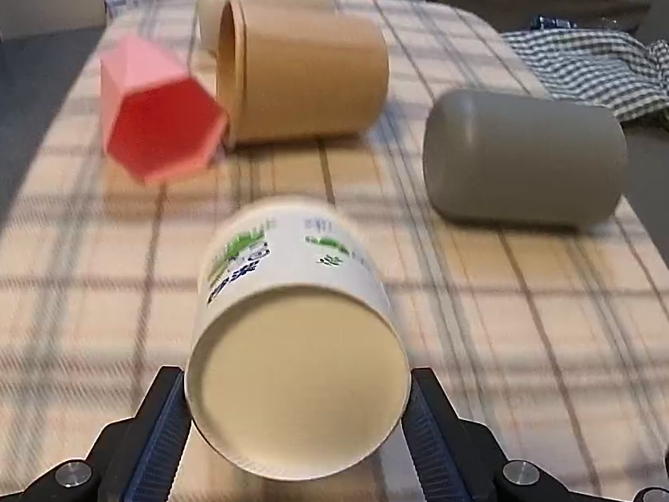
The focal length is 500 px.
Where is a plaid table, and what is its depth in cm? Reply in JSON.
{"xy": [474, 314], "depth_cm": 22.2}
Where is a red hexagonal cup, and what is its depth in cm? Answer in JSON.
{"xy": [157, 117], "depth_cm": 24.6}
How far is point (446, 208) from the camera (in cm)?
24.9
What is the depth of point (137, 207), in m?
0.260
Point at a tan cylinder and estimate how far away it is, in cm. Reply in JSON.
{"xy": [305, 77], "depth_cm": 25.2}
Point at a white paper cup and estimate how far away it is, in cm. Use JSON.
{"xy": [295, 347], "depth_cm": 9.9}
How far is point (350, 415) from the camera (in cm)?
10.5
